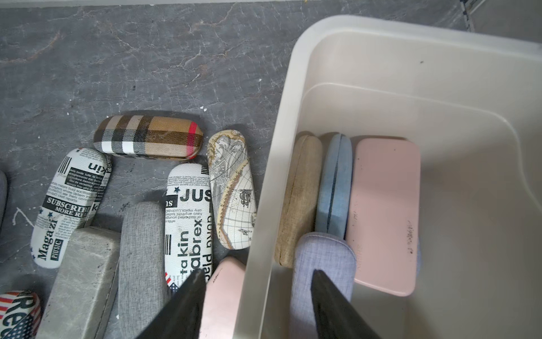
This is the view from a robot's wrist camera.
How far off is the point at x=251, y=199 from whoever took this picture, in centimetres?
~25.2 cm

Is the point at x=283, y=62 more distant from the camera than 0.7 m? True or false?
false

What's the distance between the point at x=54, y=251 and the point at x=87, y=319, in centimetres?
~9.6 cm

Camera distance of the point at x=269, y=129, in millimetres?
~307 mm

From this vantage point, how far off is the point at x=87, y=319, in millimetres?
~230 mm

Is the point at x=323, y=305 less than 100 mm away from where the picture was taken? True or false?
true

